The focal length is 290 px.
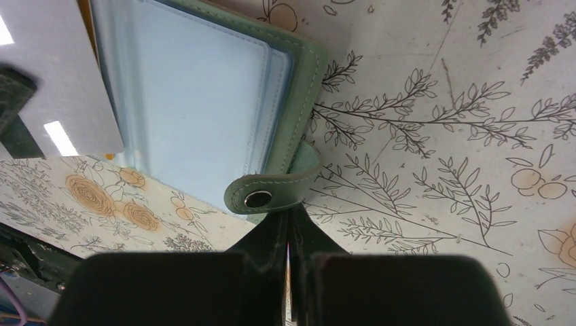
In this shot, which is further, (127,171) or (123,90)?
(127,171)

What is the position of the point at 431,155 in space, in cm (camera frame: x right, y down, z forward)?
(5.5, -0.4, 11.4)

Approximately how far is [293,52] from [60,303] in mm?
87

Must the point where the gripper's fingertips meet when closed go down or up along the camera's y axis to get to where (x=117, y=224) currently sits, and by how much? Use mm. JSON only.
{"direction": "down", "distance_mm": 26}

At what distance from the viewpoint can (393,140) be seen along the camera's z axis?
11.5 centimetres

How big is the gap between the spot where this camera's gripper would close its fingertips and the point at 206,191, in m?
0.042

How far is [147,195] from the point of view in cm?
18.8

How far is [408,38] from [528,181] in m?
0.071

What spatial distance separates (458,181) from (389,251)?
54 millimetres

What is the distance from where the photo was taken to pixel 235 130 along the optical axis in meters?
0.120

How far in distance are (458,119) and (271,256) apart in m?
0.080

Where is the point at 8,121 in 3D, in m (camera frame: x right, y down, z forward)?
(-0.115, -0.018, 0.118)

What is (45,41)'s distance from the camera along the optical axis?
107 mm

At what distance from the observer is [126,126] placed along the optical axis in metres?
0.136

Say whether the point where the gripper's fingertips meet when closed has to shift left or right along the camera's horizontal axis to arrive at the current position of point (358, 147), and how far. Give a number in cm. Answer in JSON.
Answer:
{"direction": "right", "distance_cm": 2.9}

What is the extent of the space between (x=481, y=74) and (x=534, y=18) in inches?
0.71

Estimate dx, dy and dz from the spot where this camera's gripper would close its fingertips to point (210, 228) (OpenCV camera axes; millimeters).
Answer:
(-51, 22, 40)

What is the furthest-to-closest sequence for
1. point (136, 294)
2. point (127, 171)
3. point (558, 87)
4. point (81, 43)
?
point (127, 171) > point (81, 43) > point (558, 87) > point (136, 294)

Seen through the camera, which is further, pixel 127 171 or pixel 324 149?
pixel 127 171

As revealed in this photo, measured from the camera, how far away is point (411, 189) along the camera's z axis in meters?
0.126

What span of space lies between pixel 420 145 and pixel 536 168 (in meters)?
0.041

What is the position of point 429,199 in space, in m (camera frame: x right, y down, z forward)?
(0.060, 0.014, 0.126)

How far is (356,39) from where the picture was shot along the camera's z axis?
9.7 centimetres

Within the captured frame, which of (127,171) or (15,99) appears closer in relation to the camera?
(15,99)

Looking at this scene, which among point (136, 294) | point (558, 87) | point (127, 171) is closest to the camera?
point (136, 294)

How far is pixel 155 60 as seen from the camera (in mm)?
112

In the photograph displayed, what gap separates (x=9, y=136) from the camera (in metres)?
0.128
